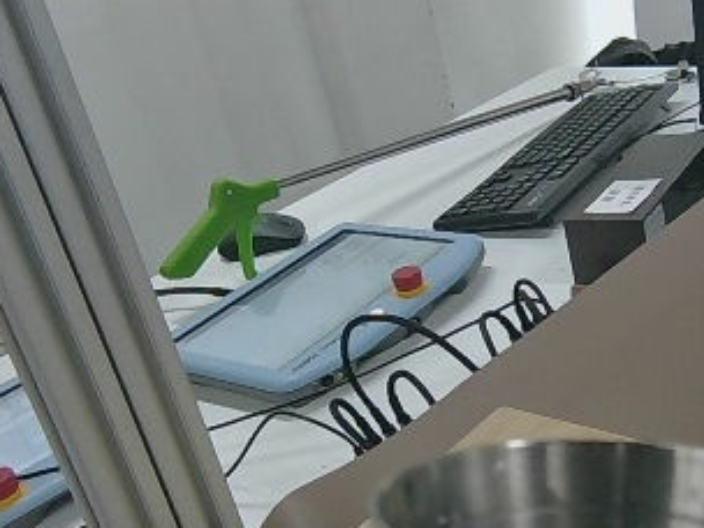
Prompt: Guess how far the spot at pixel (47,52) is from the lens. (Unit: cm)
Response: 46.0 centimeters.

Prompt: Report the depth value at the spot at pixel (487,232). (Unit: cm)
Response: 117.5 centimeters.

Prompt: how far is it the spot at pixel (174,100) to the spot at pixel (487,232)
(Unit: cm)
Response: 172.0 centimeters.

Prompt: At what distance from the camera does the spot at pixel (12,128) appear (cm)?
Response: 45.4 centimeters.

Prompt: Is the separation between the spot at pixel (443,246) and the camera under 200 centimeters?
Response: Yep.

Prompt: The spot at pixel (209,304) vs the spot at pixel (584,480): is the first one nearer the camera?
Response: Nope.

